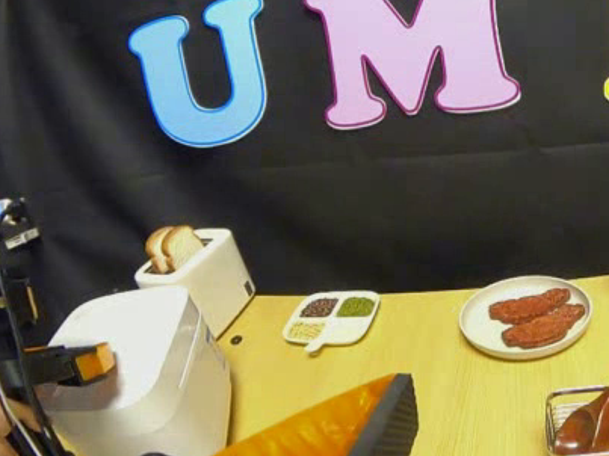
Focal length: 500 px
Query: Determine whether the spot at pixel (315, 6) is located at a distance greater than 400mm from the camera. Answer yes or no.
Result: yes
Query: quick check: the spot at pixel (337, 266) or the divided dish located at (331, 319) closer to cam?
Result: the divided dish located at (331, 319)
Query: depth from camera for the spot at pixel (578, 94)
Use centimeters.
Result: 68.3cm
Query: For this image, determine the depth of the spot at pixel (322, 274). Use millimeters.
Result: 1017mm
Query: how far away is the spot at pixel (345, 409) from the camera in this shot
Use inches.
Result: 5.2in
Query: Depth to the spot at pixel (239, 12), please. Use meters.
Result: 0.835m
